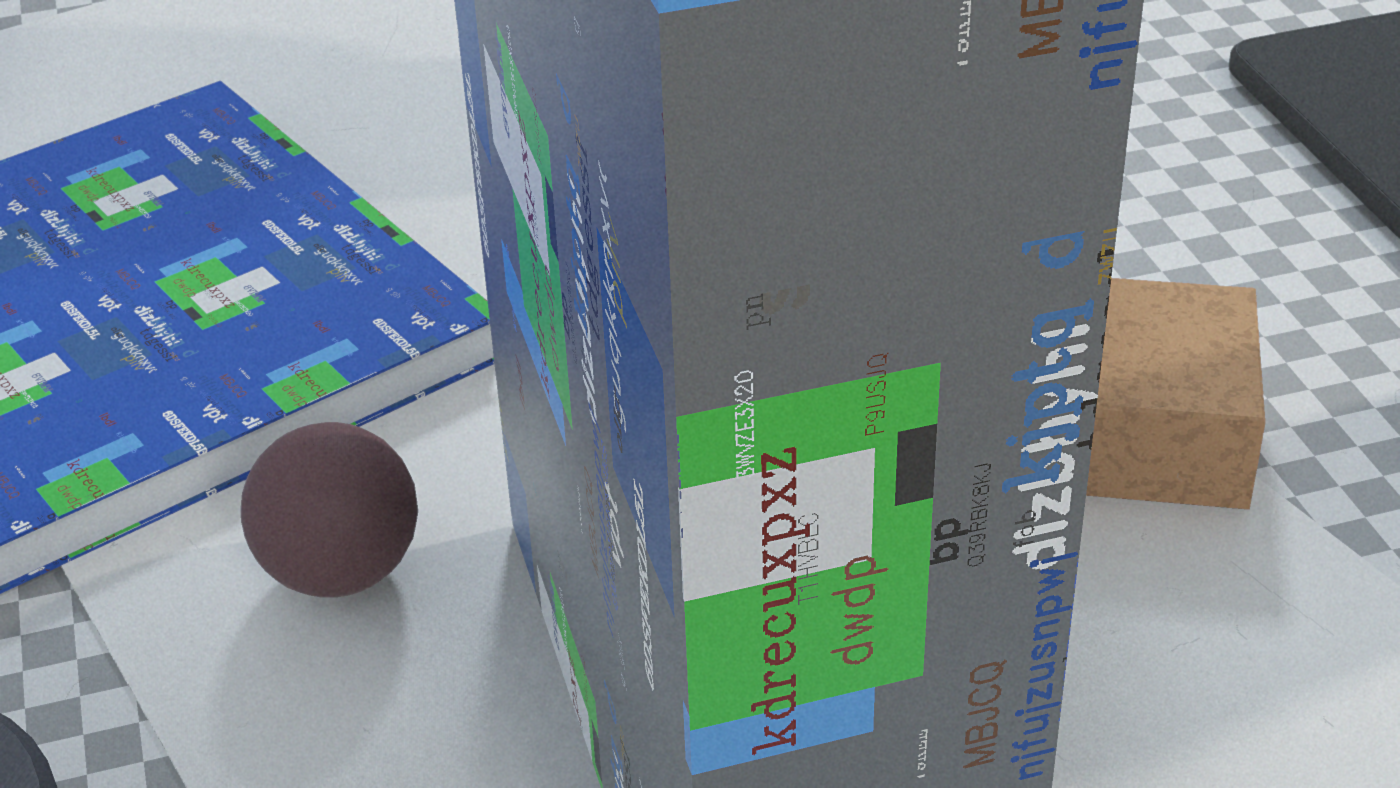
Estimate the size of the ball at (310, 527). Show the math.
Actual size ~ 3.9 cm
Edges: (266, 572), (391, 447)
Apparent size = sqrt((391 - 266)**2 + (572 - 447)**2) = 177 px
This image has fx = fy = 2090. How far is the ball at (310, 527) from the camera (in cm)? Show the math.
Distance from the camera = focal length * actual size / apparent size = 2090 * 3.9 / 177 = 46.1 cm
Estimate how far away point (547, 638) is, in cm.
47.0
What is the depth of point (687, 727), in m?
0.317
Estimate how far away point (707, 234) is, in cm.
26.1
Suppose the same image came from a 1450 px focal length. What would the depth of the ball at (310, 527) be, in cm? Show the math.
Distance from the camera = focal length * actual size / apparent size = 1450 * 3.9 / 177 = 31.9 cm
